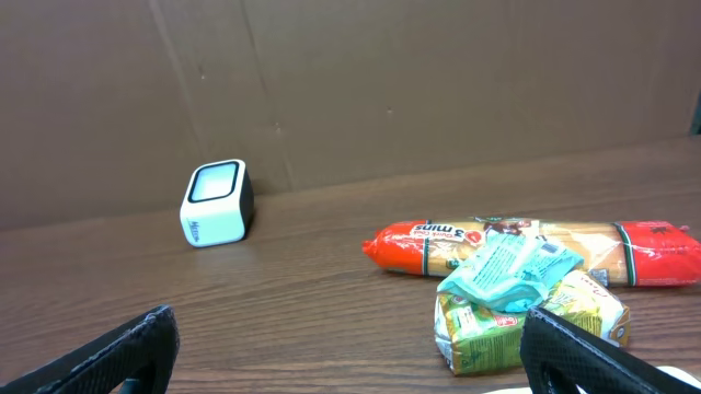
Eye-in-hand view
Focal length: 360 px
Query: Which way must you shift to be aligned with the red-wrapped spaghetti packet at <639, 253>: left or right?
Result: right
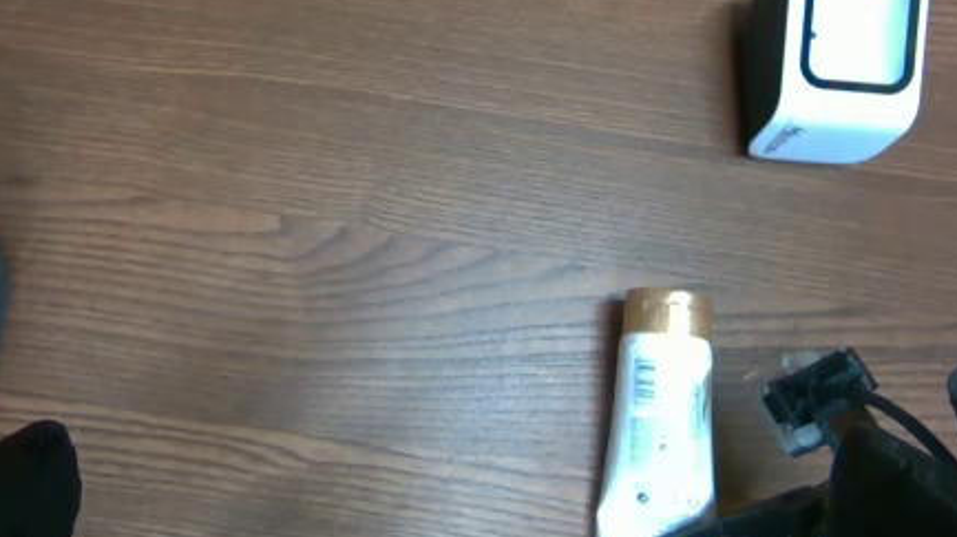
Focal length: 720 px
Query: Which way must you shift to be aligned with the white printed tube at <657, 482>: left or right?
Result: right
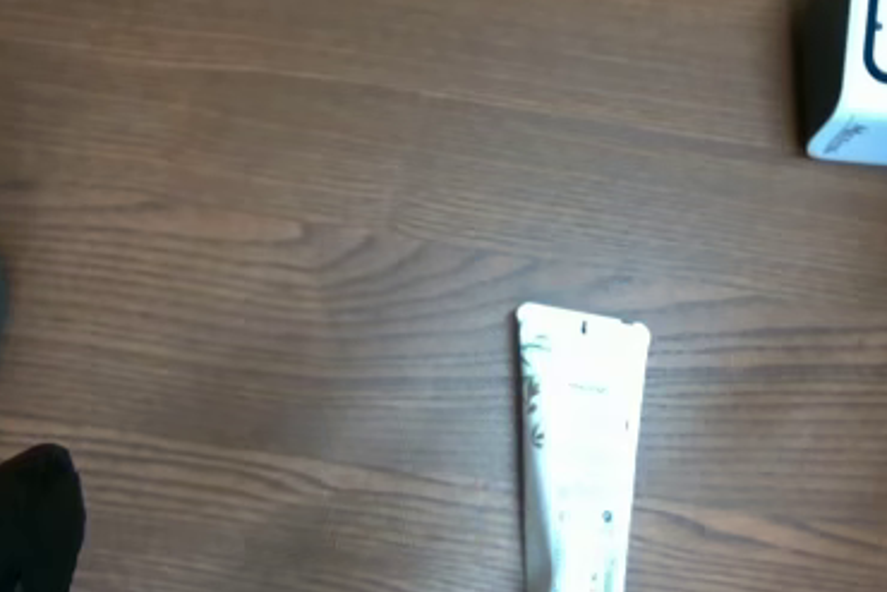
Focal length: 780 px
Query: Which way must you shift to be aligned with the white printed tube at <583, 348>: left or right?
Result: right
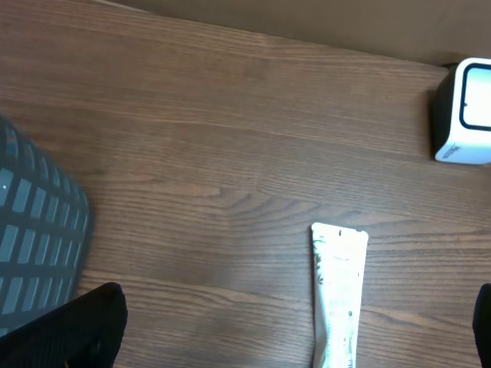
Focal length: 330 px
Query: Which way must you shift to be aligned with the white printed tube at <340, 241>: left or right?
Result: right
